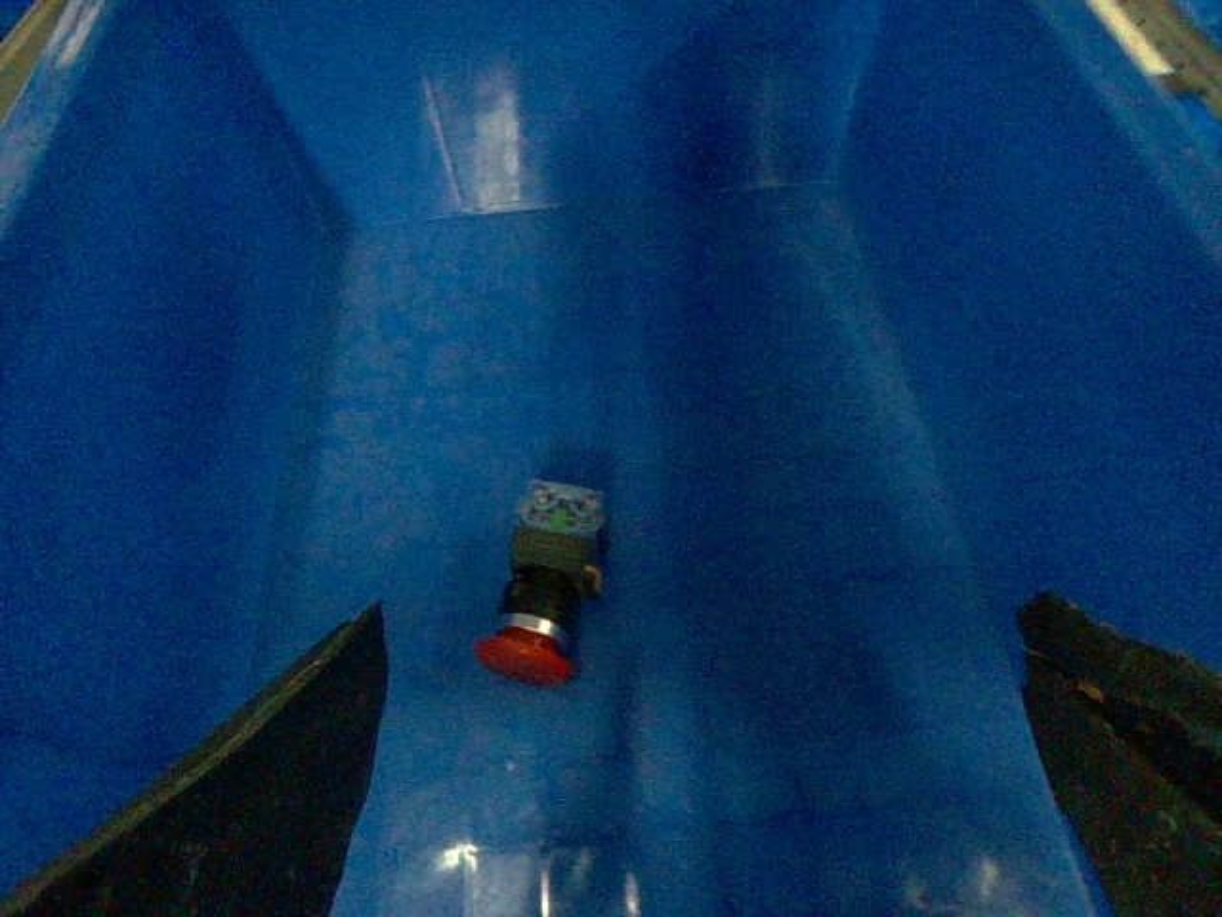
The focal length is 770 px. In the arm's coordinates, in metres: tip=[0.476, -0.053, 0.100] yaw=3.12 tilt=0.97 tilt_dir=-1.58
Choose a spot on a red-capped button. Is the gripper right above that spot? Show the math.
Red-capped button: pixel (539, 608)
Going straight down, the gripper lands at: (678, 765)
Gap right in the picture ~ -0.050 m
Gap up in the picture ~ 0.056 m
Picture right, in the arm's axes = (cos(yaw), sin(yaw)) = (cos(3.12), sin(3.12)) = (-1.000, 0.022)
Picture up, in the arm's axes = (-sin(yaw), cos(yaw)) = (-0.022, -1.000)
Move = gap right * picture right + gap up * picture up = -0.050 * (-1.000, 0.022) + 0.056 * (-0.022, -1.000) = (0.049, -0.057) m
Target = tip + move = (0.476, -0.053) + (0.049, -0.057) = (0.525, -0.110) m
Distance to move = sqrt(0.049**2 + (-0.057)**2) = 0.075 m
Lined up (within 0.02 m)? 0.075 >= 0.02, so no
